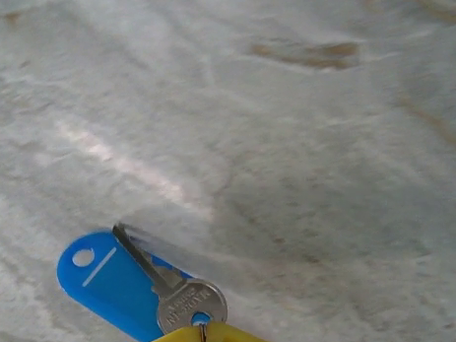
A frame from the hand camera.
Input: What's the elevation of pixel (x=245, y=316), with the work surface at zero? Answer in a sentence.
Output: It's 0.0 inches up.
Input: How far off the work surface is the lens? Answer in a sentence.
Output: The camera is at 3.7 inches.
